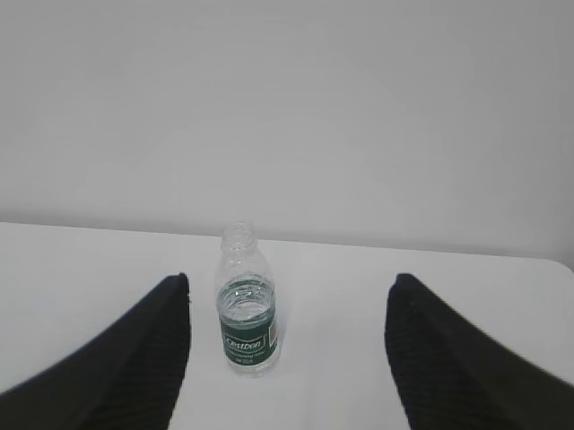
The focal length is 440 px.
* **the bottle breadth:** 2.2 inches
